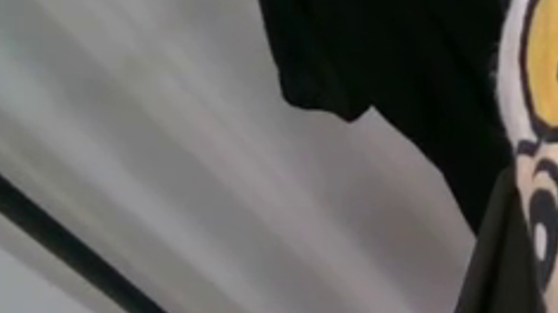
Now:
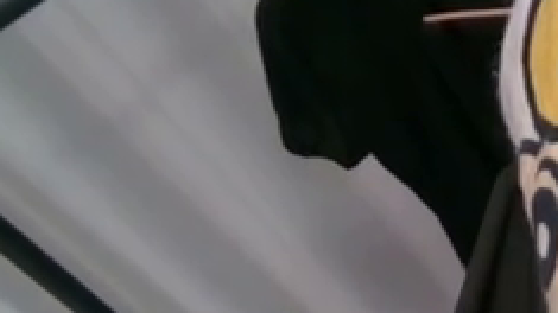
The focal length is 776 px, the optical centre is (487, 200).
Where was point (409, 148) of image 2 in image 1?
[413, 102]
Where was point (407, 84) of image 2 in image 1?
[410, 34]
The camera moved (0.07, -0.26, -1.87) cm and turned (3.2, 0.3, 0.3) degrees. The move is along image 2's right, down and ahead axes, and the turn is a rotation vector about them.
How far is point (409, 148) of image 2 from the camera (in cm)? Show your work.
Same point in image 1: (413, 102)
Lens distortion: small
Without the rotation = (413, 102) rotated by (-3.2, -0.3, -0.3) degrees = (409, 146)
Disparity in y = 146 - 148 = -2 px, too small to triangulate
Depth by eye ≈ 80.6 cm
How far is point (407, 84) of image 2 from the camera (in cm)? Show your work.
Same point in image 1: (410, 34)
Lens distortion: small
Without the rotation = (410, 34) rotated by (-3.2, -0.3, -0.3) degrees = (406, 79)
Disparity in y = 79 - 84 = -5 px, too small to triangulate
Depth by eye ≈ 74.6 cm
